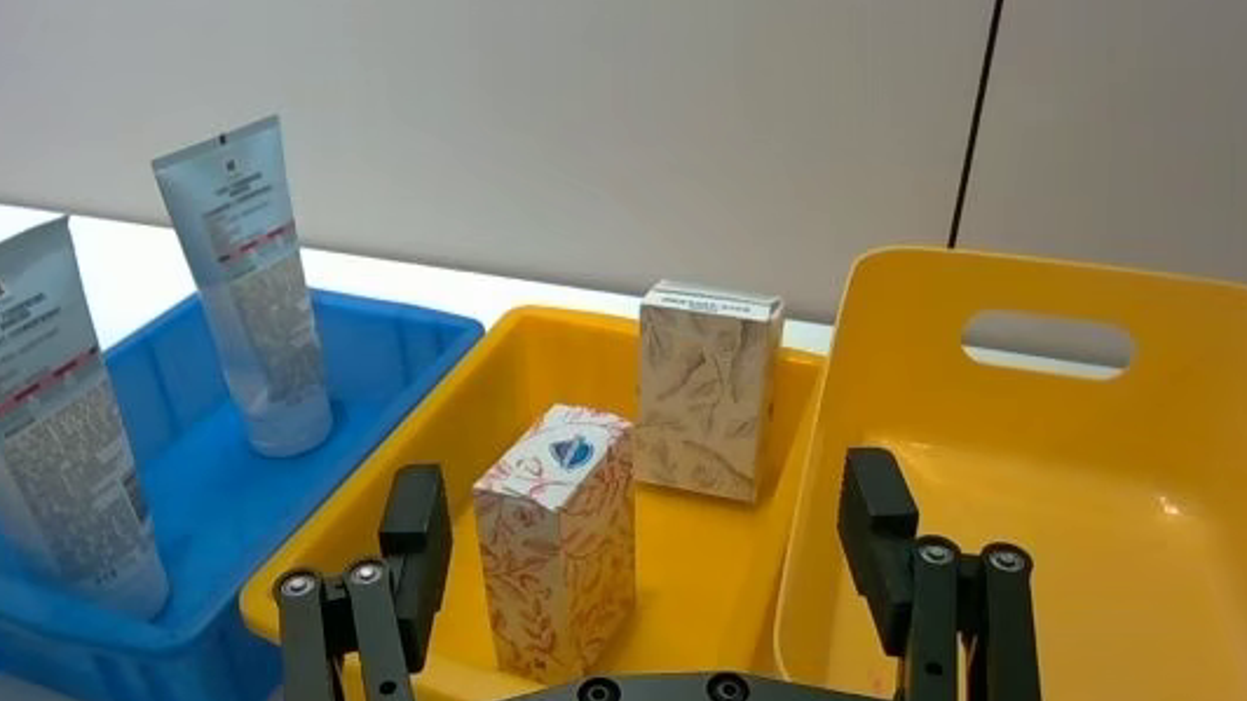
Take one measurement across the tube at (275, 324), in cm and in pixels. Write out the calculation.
Actual span ≈ 16.8 cm
Endpoints: (213, 139), (315, 443)
Span in the image = √((315 - 213)² + (443 - 139)²) = 321 px
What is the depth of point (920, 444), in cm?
50.7
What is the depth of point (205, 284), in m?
0.446
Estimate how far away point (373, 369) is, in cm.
52.9
